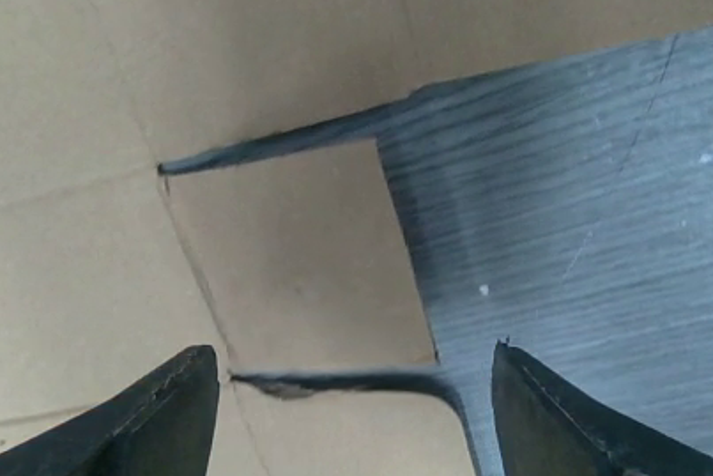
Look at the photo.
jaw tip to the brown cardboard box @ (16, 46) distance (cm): 10.9
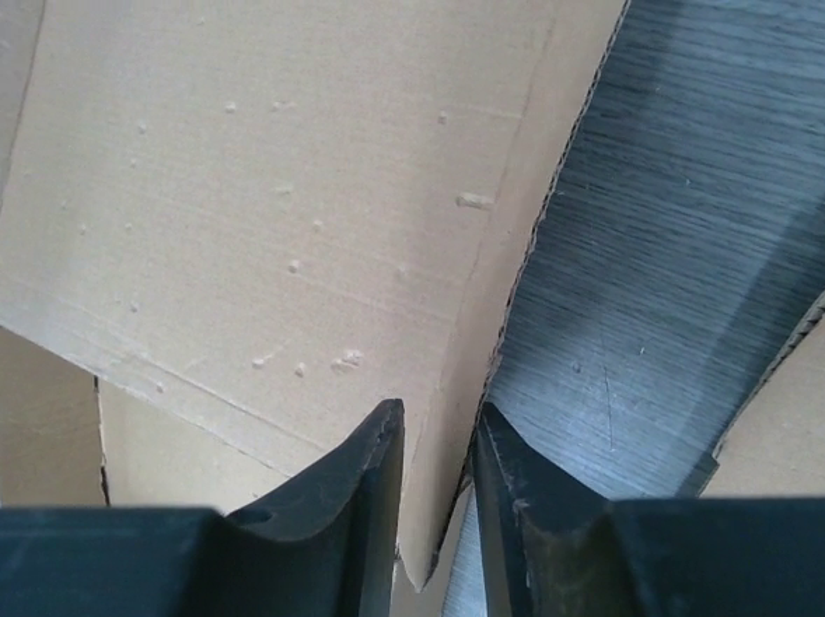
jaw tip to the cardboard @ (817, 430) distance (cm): 10.9
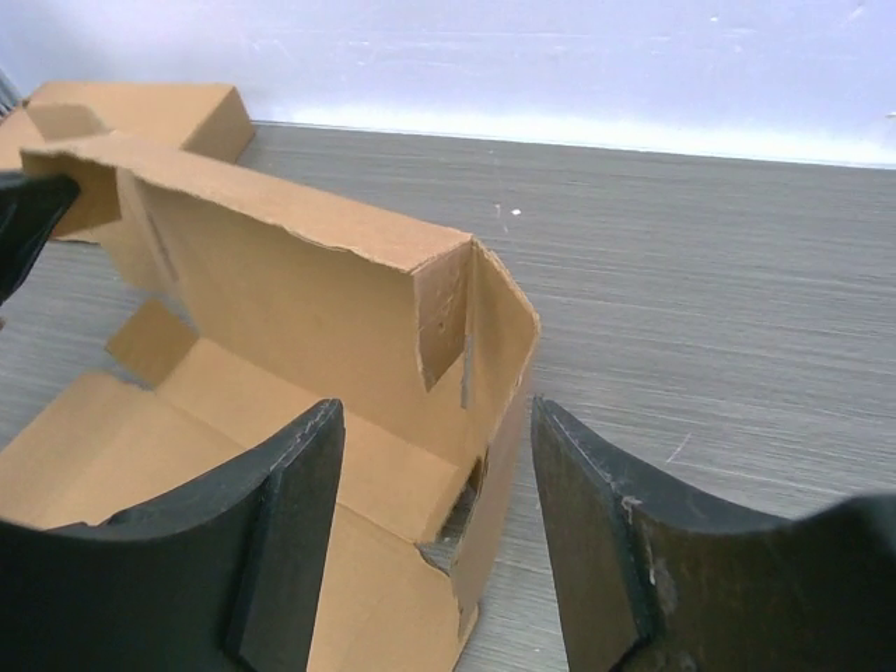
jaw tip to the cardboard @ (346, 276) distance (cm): 15.5
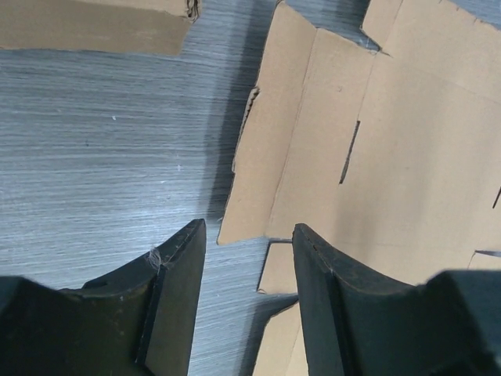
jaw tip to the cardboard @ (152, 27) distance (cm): 11.3
